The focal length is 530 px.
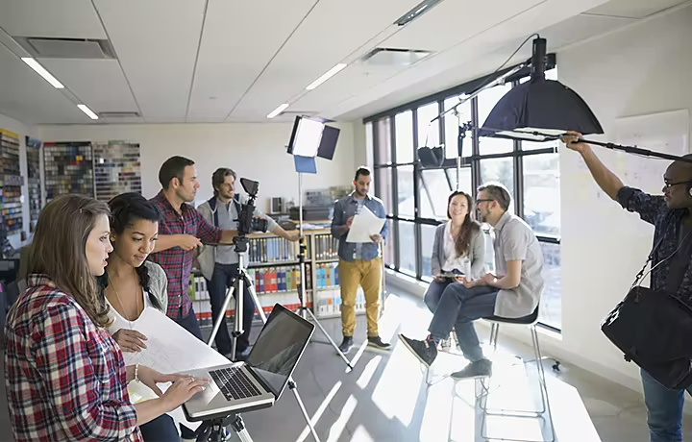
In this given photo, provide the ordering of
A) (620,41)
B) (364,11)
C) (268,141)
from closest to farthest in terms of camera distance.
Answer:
(364,11), (620,41), (268,141)

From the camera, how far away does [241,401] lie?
63.5 inches

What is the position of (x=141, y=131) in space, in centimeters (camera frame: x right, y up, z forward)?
(-314, 138, 812)

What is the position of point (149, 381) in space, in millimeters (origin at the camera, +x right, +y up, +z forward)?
(-639, -524, 1717)

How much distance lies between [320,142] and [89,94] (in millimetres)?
2615

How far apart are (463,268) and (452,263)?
91 mm

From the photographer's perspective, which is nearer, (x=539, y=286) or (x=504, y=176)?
(x=539, y=286)

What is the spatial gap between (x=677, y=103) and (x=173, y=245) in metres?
3.09

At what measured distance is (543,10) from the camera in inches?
119

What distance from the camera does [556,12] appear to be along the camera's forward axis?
120 inches

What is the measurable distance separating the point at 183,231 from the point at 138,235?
999 mm

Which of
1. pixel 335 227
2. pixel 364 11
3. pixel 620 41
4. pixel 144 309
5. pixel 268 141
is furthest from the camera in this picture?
pixel 268 141

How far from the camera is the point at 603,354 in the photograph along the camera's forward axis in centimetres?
385

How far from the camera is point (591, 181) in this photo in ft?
12.8

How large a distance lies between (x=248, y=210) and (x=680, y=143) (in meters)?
2.71

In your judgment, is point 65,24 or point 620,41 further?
point 620,41

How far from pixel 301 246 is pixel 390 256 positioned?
390cm

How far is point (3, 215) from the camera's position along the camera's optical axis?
6.02 metres

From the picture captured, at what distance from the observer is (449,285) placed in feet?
11.1

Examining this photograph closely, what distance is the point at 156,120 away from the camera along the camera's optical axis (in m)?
7.78

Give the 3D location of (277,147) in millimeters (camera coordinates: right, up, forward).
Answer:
(-1117, 1195, 8578)

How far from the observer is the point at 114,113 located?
6863 mm

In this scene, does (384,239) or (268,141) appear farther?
(268,141)
